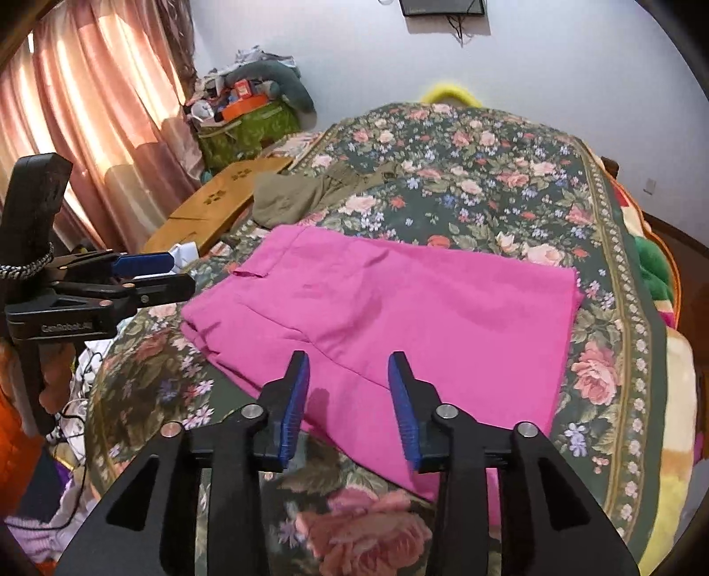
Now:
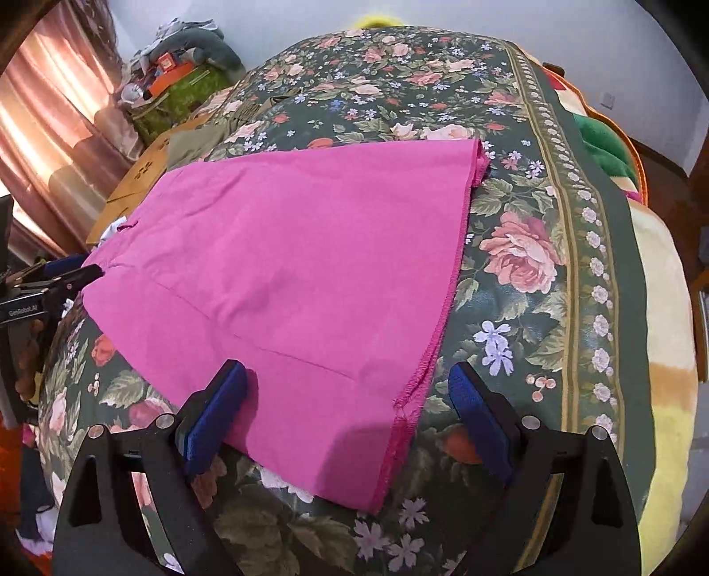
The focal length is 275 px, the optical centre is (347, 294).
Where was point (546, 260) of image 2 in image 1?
[610, 382]
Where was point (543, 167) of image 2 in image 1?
[614, 299]
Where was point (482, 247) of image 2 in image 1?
[573, 369]
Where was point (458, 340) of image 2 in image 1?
[556, 434]
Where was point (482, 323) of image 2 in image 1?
[569, 424]
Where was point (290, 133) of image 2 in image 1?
[409, 222]
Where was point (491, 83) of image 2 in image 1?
[570, 195]
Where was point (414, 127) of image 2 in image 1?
[515, 240]
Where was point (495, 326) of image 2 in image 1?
[576, 426]
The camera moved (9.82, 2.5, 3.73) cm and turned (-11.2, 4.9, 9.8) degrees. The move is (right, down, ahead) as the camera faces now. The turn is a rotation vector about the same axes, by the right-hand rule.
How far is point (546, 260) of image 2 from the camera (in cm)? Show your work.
In image 1: (610, 382)
Lens distortion: too large to triangulate
Depth by eye ≈ 12.5 cm
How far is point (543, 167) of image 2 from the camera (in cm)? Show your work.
In image 1: (614, 299)
Lens distortion: too large to triangulate
Depth by eye ≈ 16.3 cm
